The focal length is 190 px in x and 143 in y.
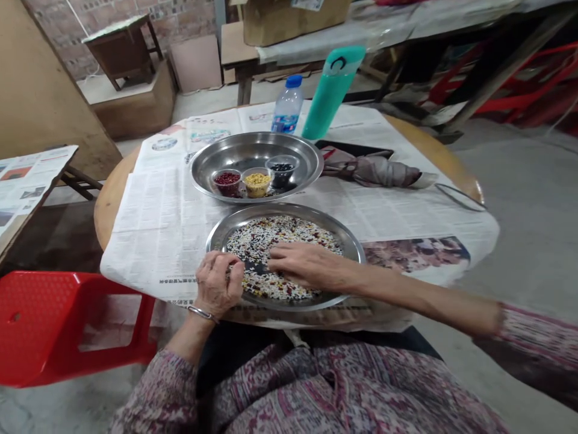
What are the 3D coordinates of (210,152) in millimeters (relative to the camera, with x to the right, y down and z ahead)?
(-171, -205, 433)

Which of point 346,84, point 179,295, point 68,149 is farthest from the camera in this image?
point 68,149

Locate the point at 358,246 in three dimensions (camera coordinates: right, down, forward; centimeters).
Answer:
(10.0, 6.3, 39.2)

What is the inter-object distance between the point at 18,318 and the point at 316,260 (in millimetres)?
685

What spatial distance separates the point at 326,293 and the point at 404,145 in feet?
1.634

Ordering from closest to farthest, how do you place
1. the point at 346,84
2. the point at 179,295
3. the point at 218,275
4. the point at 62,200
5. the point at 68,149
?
the point at 218,275
the point at 179,295
the point at 346,84
the point at 68,149
the point at 62,200

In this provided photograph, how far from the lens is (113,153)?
0.965m

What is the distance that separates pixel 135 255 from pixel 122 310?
67.5cm

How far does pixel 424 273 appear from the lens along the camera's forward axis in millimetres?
434

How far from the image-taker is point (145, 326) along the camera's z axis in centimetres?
55.1

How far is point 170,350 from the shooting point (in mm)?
224

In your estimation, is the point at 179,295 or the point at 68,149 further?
the point at 68,149

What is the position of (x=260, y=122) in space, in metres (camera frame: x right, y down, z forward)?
(-0.086, -0.395, 0.649)

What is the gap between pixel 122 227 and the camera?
1.156 feet

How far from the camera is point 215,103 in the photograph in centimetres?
193.9

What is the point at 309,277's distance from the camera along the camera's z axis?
29.4cm

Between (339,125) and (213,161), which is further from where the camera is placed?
(339,125)

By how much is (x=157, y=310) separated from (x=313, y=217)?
810 mm

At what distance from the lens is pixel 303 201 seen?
0.476 m

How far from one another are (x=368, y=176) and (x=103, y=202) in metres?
0.646

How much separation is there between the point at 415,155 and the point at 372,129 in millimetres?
135

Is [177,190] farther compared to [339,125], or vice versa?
[339,125]

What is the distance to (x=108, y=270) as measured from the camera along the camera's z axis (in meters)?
0.284
